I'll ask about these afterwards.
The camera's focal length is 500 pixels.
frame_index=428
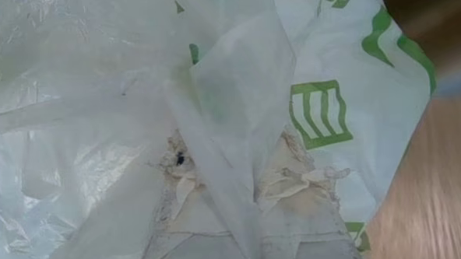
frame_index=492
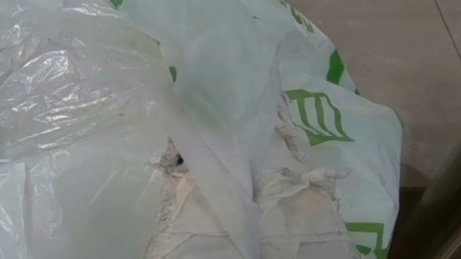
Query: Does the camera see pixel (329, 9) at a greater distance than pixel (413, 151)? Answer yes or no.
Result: yes
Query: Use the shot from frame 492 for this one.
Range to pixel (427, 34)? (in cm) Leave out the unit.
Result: 115.1
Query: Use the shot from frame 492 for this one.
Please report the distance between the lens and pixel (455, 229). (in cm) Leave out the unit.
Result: 62.4
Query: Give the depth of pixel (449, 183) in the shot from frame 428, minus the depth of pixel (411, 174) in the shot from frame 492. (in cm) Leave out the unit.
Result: -15.4
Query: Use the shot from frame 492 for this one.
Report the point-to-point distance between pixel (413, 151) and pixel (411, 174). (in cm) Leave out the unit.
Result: 5.4
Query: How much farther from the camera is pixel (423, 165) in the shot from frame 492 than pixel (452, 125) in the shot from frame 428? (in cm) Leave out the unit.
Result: 18.1
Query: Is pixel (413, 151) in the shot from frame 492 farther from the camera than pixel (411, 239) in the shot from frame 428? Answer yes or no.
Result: yes
